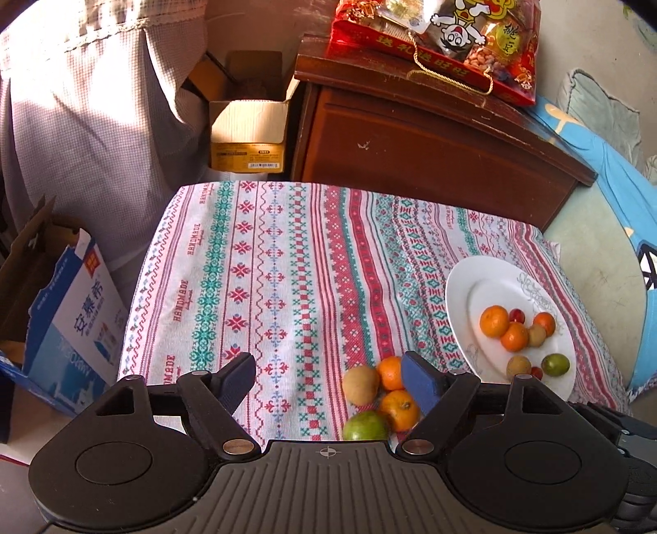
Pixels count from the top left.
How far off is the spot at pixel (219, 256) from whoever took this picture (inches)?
Approx. 10.9 inches

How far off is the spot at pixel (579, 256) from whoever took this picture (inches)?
Approx. 15.5 inches

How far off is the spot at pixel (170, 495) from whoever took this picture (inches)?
Approx. 1.6 inches

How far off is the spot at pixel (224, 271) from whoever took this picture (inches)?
Approx. 10.6 inches

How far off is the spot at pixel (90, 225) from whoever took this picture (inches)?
Approx. 14.8 inches

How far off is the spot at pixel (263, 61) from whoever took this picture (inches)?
Approx. 22.1 inches

